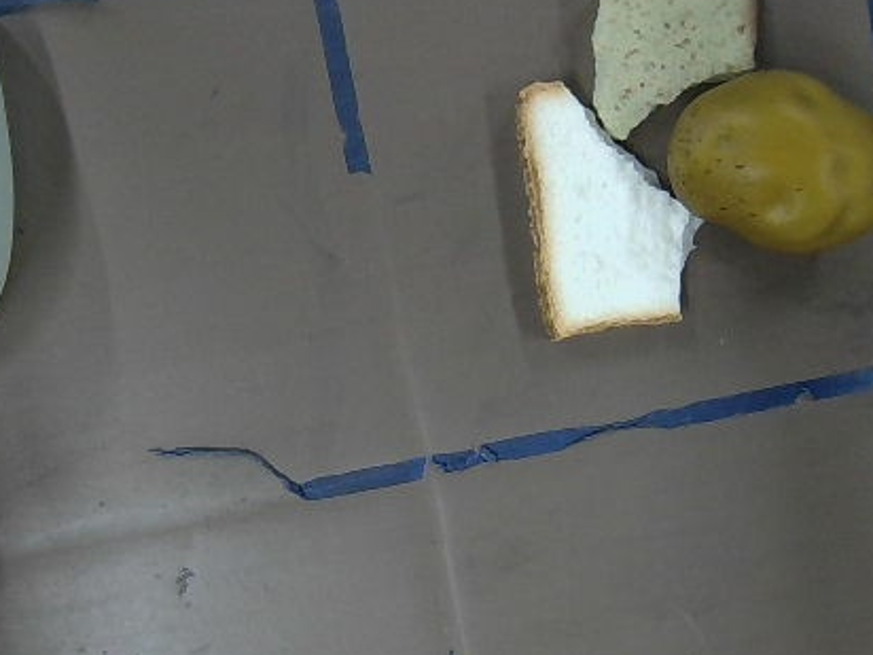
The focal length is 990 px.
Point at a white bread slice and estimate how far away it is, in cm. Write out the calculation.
Pixel: (613, 236)
Edge pixels: (530, 213), (671, 195)
Apparent size = √((671 - 530)² + (213 - 195)²) = 142 px
Physical size ≈ 6.1 cm
Depth = focal length · physical size / apparent size = 990 · 6.1 / 142 = 42.5 cm
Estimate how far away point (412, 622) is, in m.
0.459
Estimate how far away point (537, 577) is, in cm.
45.7
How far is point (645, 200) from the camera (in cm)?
42.4
